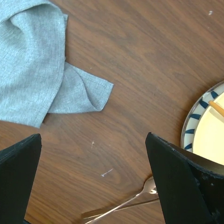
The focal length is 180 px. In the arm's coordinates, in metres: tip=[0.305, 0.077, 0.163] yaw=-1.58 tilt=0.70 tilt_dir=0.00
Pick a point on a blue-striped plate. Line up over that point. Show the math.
Blue-striped plate: at (212, 126)
Spot straight below the gripper: (94, 110)
Error right in the picture ≈ 0.188 m
Error up in the picture ≈ -0.023 m
Picture right, in the arm's axes = (cos(yaw), sin(yaw)) = (cos(-1.58), sin(-1.58)) = (-0.009, -1.000)
Picture up, in the arm's axes = (-sin(yaw), cos(yaw)) = (1.000, -0.009)
Move = error right · picture right + error up · picture up = 0.188 · (-0.009, -1.000) + (-0.023) · (1.000, -0.009) = (-0.025, -0.188) m
Goal = tip + move = (0.305, 0.077) + (-0.025, -0.188) = (0.280, -0.111) m
Distance to move = √((-0.025)² + (-0.188)²) = 0.190 m
Lined up before moving (within 0.02 m)? 0.190 ≥ 0.02, so no
